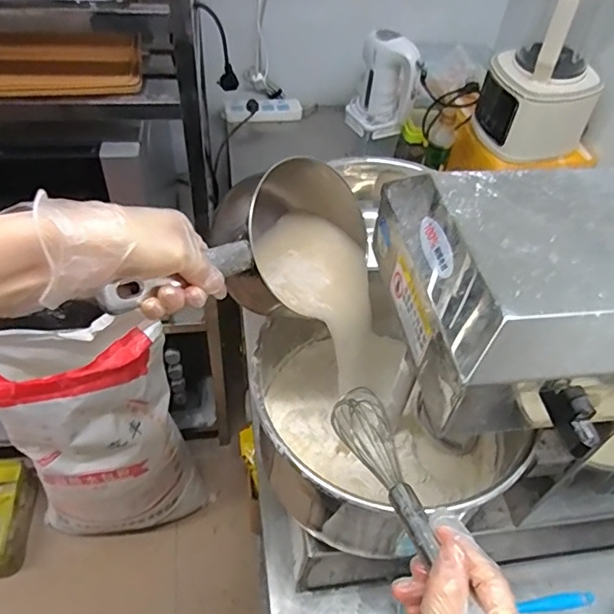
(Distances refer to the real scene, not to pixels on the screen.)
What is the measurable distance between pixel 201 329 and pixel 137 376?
209 millimetres

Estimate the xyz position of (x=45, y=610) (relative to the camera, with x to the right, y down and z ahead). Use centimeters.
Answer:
(-65.1, 75.7, 131.1)

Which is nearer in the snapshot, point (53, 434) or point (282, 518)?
point (282, 518)

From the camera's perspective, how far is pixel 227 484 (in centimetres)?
155.0

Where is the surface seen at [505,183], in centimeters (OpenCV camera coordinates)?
(17.4, -10.8, 46.1)

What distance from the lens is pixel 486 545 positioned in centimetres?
65.2

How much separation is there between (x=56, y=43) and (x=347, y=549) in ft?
2.873

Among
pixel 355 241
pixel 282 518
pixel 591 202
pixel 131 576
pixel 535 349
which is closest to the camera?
pixel 535 349

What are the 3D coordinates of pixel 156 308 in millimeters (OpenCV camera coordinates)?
(-104, 1, 365)

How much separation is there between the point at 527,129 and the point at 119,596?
144.7 centimetres

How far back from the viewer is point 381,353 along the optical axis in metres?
0.695

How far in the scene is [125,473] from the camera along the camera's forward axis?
116.7 centimetres

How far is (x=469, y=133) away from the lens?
1158 millimetres

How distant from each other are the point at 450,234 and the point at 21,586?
4.831 feet

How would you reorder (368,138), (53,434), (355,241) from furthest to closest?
(368,138), (53,434), (355,241)

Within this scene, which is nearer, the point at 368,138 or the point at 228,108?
the point at 368,138

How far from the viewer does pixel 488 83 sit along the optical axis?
1048mm

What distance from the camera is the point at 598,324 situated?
1.199 feet

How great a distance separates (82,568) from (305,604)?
3.174ft

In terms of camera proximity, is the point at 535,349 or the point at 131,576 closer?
the point at 535,349

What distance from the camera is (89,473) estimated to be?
3.724ft

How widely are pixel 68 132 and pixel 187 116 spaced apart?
20.8 centimetres

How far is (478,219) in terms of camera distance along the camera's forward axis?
1.393ft
